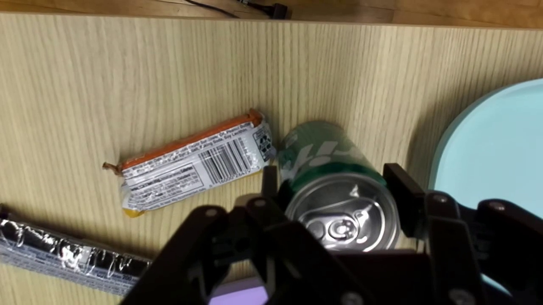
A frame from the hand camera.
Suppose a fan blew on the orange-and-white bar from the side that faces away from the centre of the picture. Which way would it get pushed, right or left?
right

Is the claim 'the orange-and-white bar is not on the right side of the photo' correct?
yes

